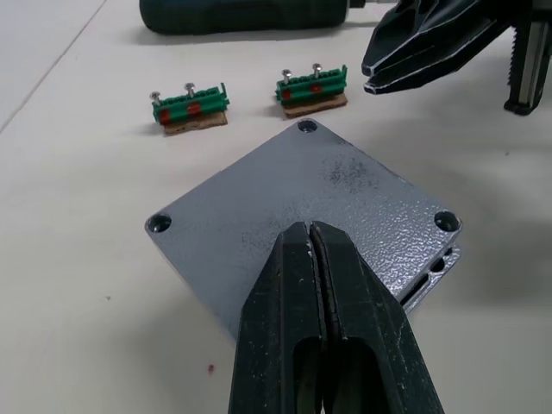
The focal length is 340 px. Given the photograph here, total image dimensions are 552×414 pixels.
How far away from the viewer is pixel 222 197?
0.121 metres

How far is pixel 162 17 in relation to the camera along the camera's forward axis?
27.9 cm

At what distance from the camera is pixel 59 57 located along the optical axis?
0.292 metres

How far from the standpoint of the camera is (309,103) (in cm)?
23.5

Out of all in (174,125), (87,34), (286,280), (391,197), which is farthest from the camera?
(87,34)

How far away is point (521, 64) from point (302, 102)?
0.132m

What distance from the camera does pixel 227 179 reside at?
12.7cm

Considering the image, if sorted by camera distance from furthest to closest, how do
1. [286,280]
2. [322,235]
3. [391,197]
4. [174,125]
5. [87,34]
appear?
[87,34]
[174,125]
[391,197]
[322,235]
[286,280]

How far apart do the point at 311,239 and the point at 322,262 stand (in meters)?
0.019

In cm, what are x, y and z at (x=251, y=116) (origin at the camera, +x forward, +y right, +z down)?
(23.2, -1.7, -6.1)

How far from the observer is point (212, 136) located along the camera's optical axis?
0.221 meters

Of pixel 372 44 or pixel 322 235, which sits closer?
pixel 322 235

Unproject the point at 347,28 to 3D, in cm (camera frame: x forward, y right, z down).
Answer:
(29.9, 6.3, -15.7)

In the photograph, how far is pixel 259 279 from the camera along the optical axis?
7.4 centimetres

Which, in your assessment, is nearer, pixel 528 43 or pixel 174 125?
pixel 528 43

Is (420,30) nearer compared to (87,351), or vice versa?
(420,30)

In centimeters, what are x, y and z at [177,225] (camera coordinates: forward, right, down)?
(11.6, -3.4, 0.7)

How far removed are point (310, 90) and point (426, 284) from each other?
0.158 metres

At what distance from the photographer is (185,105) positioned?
21.9 centimetres

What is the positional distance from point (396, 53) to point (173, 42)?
0.239m

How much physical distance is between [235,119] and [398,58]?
5.32 inches

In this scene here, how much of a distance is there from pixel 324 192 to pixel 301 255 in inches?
1.76

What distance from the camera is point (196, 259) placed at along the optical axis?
0.352ft
